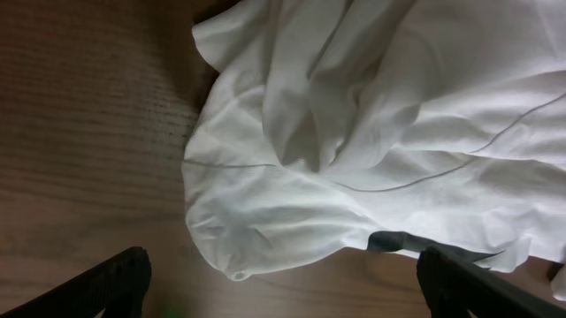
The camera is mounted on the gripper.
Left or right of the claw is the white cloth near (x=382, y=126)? Right
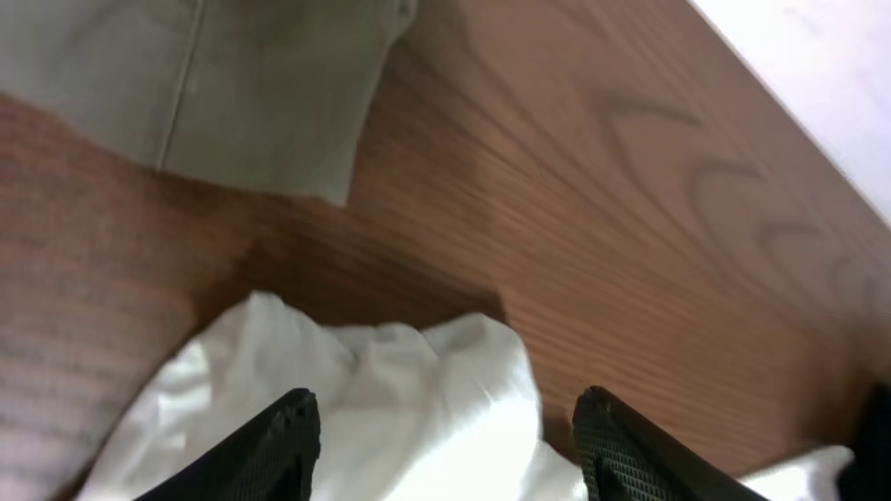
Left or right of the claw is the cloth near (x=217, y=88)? Left
